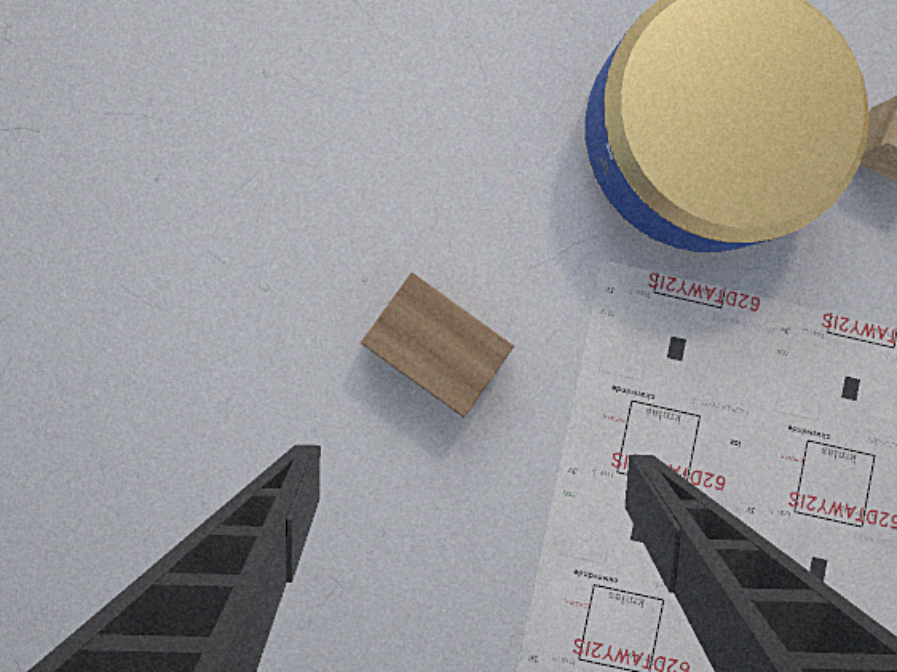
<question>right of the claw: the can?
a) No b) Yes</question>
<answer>b) Yes</answer>
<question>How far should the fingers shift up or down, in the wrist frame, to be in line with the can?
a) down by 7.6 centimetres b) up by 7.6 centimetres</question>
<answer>b) up by 7.6 centimetres</answer>
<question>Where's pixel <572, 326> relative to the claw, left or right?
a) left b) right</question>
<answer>b) right</answer>
